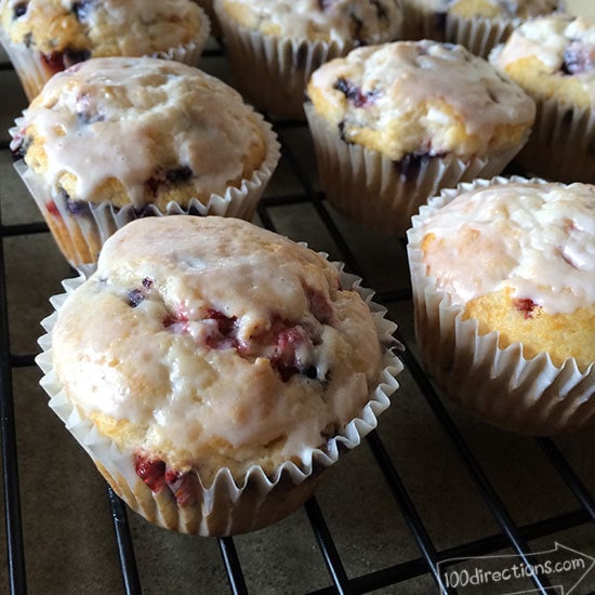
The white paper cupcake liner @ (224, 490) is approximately 0.06 meters in width.
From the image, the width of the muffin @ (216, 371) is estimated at 0.07 meters.
